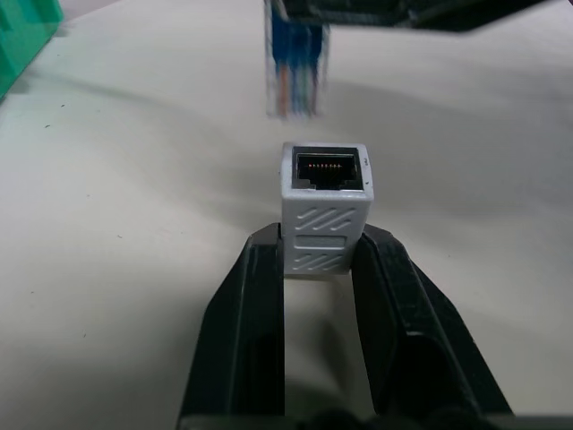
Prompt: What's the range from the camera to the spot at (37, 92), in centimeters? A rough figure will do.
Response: around 18 centimeters

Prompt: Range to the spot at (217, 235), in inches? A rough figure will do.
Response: around 5 inches

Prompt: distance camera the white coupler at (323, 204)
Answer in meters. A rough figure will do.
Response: around 0.08 meters

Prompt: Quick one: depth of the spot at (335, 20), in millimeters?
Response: around 62 millimeters

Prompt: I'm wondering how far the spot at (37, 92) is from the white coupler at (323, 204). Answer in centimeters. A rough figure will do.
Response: around 18 centimeters

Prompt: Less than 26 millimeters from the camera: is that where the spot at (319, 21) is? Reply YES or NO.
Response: NO

